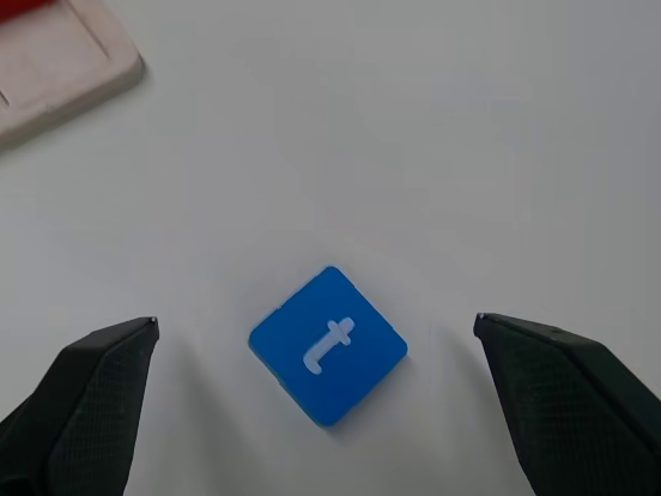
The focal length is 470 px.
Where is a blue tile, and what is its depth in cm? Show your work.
Pixel: (327, 344)
Edge pixels: (287, 301), (369, 391)
Size in pixels = sqrt((369 - 287)^2 + (391 - 301)^2) = 122 px
True size: about 3.1 cm
Depth = focal length * true size / size in pixels = 470 * 3.1 / 122 = 11.9 cm
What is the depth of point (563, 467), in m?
0.072
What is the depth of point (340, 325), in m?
0.122
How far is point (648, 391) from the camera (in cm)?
6.6
